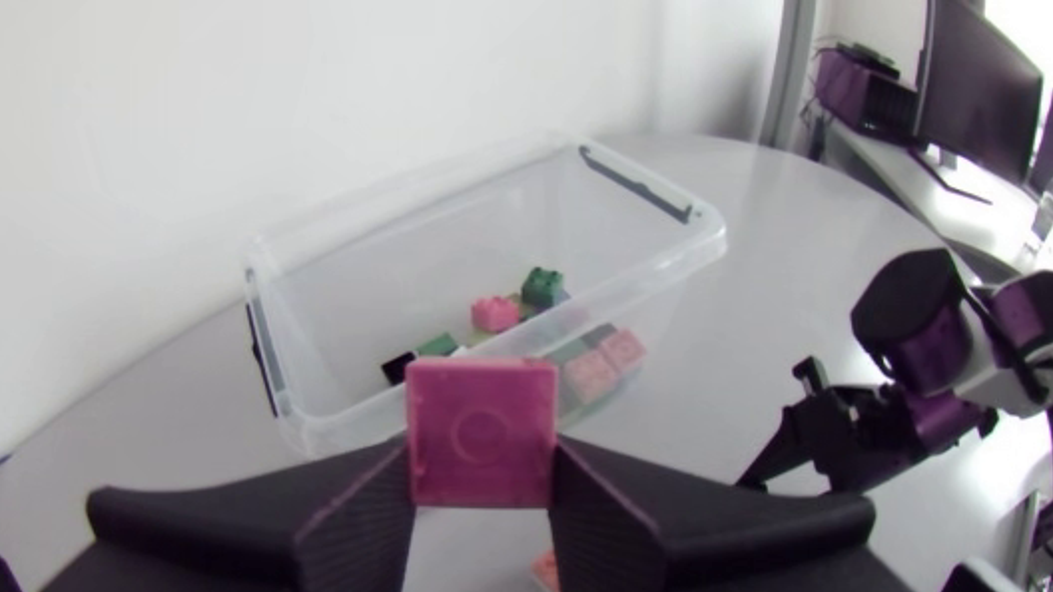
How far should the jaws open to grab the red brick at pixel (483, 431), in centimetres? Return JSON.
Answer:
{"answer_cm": 3.0}
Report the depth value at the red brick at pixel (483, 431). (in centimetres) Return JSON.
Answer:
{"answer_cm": 9.0}
